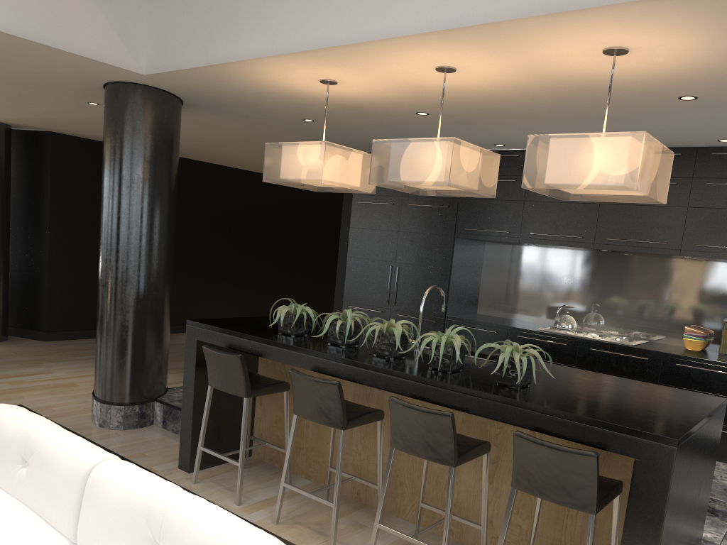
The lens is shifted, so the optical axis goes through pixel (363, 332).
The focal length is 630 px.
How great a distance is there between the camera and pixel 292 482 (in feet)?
14.4

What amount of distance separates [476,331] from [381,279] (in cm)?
132

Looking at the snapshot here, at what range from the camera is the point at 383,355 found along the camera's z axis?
11.7 ft

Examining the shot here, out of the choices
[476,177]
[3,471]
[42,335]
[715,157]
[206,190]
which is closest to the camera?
[3,471]

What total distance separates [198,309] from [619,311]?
21.8 ft

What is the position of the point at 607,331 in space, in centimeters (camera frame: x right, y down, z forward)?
(244, -1, 627)

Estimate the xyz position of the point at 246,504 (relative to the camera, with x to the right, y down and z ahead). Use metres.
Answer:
(-0.74, 1.09, 3.97)

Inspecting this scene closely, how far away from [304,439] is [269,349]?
0.95 metres

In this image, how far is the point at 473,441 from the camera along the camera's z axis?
3.24 metres

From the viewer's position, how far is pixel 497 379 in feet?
10.3

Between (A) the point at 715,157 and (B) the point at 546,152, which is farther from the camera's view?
(A) the point at 715,157

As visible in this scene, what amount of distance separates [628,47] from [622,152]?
0.60 metres

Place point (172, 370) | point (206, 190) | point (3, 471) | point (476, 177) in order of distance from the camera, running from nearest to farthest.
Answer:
point (3, 471) → point (476, 177) → point (172, 370) → point (206, 190)

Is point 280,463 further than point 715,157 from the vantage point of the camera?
No

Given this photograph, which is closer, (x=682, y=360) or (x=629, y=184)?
(x=629, y=184)

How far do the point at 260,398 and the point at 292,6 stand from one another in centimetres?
265

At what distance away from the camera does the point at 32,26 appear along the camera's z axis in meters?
3.85

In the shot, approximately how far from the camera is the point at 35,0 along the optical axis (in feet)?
12.6

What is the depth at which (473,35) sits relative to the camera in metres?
3.01

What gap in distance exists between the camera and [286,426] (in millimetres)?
4219

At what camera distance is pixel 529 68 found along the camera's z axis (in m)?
3.45

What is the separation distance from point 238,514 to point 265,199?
804 cm

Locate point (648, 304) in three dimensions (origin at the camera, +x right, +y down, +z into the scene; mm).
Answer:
(2736, -266, 6015)
